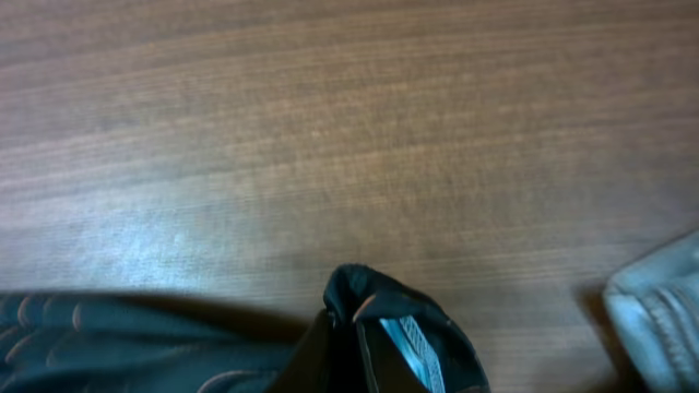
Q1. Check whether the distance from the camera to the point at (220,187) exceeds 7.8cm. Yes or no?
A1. Yes

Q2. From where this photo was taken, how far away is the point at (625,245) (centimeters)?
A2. 12.5cm

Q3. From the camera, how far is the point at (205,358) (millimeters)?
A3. 138mm

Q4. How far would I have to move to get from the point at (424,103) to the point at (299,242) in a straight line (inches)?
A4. 3.0in

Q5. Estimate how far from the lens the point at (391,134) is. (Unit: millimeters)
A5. 143mm

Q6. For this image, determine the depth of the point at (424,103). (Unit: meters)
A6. 0.143m

